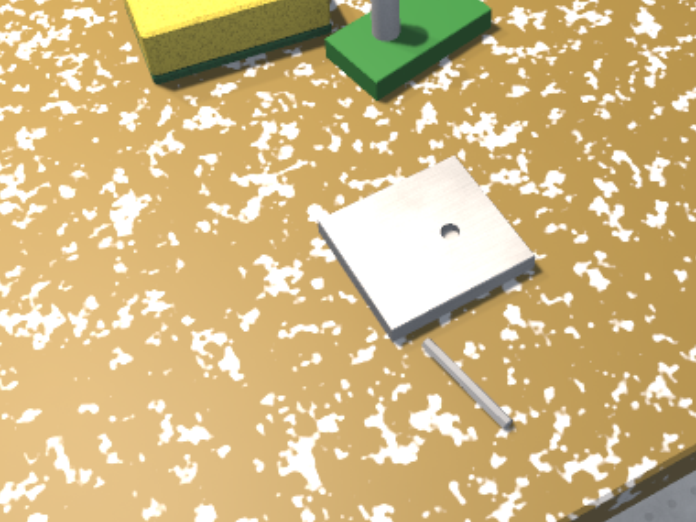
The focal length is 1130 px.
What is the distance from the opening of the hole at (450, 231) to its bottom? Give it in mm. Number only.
5
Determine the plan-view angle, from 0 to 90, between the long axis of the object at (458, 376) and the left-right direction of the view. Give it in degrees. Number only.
51
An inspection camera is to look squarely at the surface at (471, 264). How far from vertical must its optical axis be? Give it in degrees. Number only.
0
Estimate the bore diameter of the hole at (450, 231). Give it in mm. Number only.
9
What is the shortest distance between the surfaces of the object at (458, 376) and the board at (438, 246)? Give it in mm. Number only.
8
